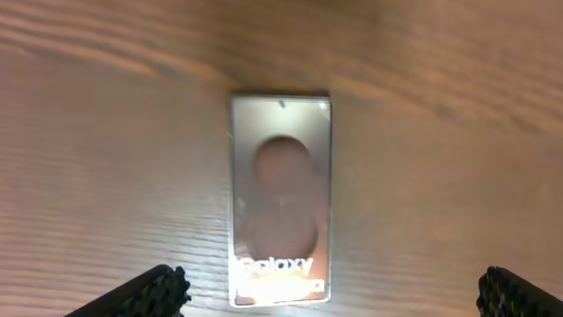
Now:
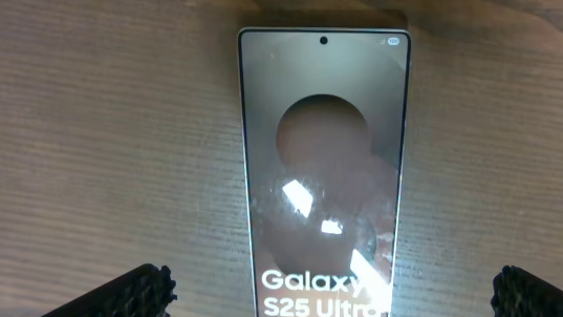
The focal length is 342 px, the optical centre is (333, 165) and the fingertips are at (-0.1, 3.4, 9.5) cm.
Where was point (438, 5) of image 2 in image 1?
[345, 86]
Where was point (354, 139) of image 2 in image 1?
[301, 164]
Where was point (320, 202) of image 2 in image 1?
[282, 206]
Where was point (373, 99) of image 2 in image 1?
[312, 138]
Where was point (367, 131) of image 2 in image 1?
[309, 158]
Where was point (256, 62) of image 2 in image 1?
[241, 116]
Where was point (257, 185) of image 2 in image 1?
[240, 195]
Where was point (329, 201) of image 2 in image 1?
[287, 205]
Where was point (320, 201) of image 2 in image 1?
[282, 205]
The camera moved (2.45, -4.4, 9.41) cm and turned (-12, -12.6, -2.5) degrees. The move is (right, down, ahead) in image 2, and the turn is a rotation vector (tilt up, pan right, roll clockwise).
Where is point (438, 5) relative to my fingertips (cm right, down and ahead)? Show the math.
Match in image 1: (345, 86)
Lens distortion: small
Corrected for the turn = (345, 86) rotated by (12, 12.6, 2.5) degrees = (432, 3)
Disparity in x = 432 - 438 = -6 px, too small to triangulate
Depth ≈ 15.4 cm
Right of the camera = (x - centre x) × depth / focal length = (438 - 333) × 15.4 / 342 = 4.7 cm
Down from the camera = (y - centre y) × depth / focal length = (5 - 165) × 15.4 / 342 = -7.2 cm
From the fingertips = (right, down, depth) - fingertips = (4.7, -7.2, 15.4) - (-0.1, 3.4, 9.5) = (4.8, -10.6, 5.9) cm
Between the fingers? no
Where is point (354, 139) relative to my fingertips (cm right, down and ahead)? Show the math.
Match in image 1: (301, 164)
Lens distortion: small
Corrected for the turn = (301, 164) rotated by (12, 12.6, 2.5) degrees = (379, 91)
Disparity in y = 91 - 139 = -48 px
Pixels from centre = 91 - 165 = -74 px
Depth = (focal length × move down - pixels from centre × move ahead) / disparity = (342 × (-4.4) - (-74) × 9.41) / (-48) = (-1504.8 - (-696.34)) / (-48) = -808.46 / (-48) = 16.8 cm
Right of the camera = (x - centre x) × depth / focal length = (354 - 333) × 16.8 / 342 = 1.0 cm
Down from the camera = (y - centre y) × depth / focal length = (139 - 165) × 16.8 / 342 = -1.3 cm
From the fingertips = (right, down, depth) - fingertips = (1.0, -1.3, 16.8) - (-0.1, 3.4, 9.5) = (1.1, -4.7, 7.3) cm
Between the fingers? no
